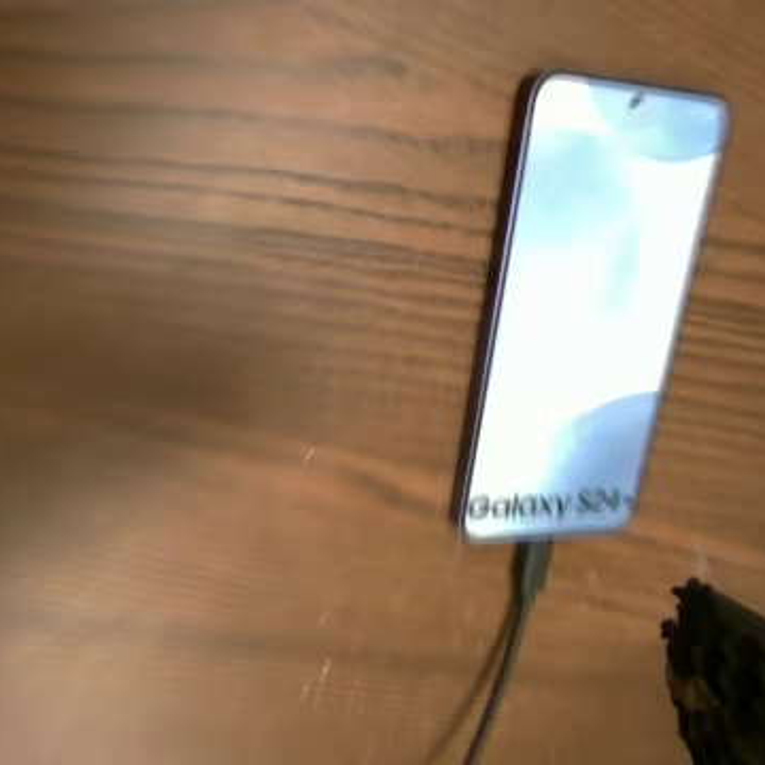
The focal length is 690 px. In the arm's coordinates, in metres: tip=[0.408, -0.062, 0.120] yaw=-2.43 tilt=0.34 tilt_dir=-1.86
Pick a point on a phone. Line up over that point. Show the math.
Phone: at (608, 183)
Going straight down, the gripper lands at: (179, 387)
Gap right in the image ≈ 0.137 m
Gap up in the image ≈ 0.062 m
Image right, in the arm's axes = (cos(yaw), sin(yaw)) = (cos(-2.43), sin(-2.43)) = (-0.757, -0.653)
Image up, in the arm's axes = (-sin(yaw), cos(yaw)) = (0.653, -0.757)
Move = gap right · image right + gap up · image up = 0.137 · (-0.757, -0.653) + 0.062 · (0.653, -0.757) = (-0.063, -0.136) m
Goal = tip + move = (0.408, -0.062) + (-0.063, -0.136) = (0.345, -0.198) m
Length of the move = √((-0.063)² + (-0.136)²) = 0.150 m
Lined up before the move (within 0.02 m)? 0.150 ≥ 0.02, so no
